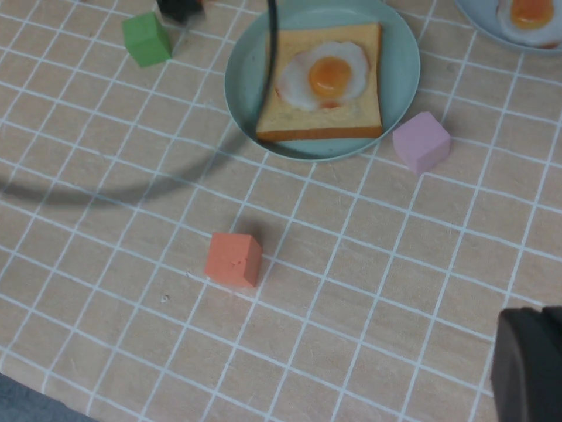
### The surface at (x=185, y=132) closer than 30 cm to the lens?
Nope

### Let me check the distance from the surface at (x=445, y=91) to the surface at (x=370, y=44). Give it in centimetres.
8 cm

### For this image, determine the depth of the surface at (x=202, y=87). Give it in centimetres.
55 cm

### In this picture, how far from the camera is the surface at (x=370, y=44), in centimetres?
49 cm

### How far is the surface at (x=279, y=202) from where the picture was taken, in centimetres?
48 cm

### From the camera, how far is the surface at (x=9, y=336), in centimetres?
50 cm

